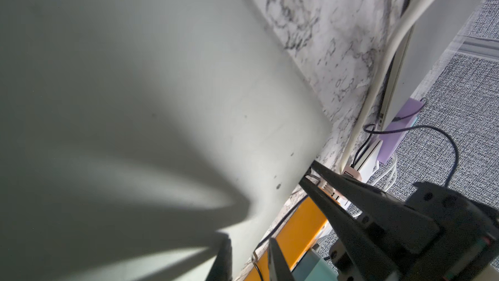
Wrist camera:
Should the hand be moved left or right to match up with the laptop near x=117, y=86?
Left.
